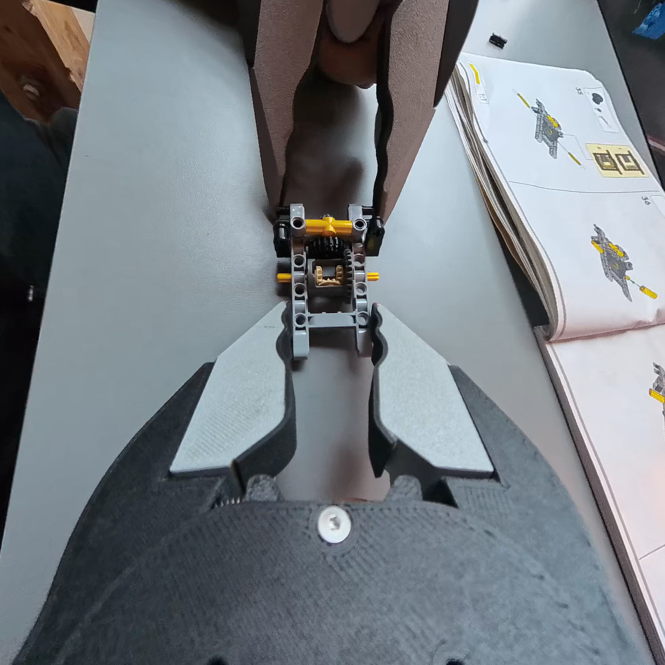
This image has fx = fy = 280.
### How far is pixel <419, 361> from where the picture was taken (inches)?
3.8 inches

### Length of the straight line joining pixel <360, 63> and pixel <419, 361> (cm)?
17.7 centimeters

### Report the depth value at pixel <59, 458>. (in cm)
11.5 centimeters

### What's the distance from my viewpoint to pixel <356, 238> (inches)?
5.9 inches

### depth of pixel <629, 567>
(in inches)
6.1 inches

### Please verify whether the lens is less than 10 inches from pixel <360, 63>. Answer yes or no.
yes

